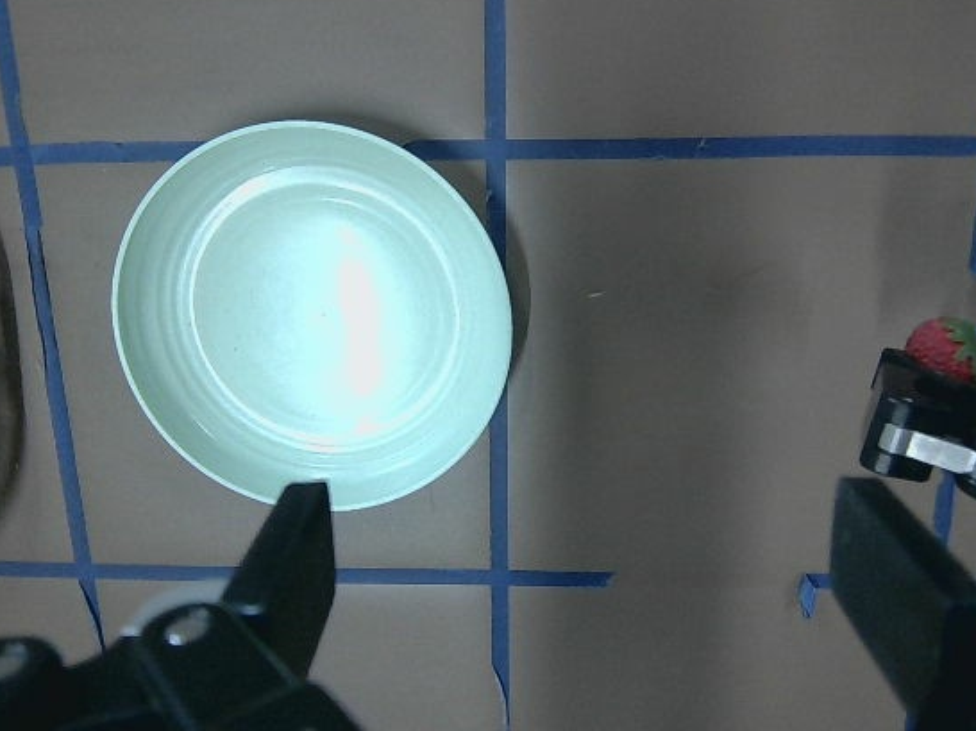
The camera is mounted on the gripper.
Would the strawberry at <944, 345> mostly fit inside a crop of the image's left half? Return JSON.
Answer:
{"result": "no"}
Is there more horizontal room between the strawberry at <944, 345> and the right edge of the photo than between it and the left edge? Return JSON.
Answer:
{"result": "no"}
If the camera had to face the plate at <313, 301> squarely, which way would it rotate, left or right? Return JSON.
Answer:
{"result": "left"}
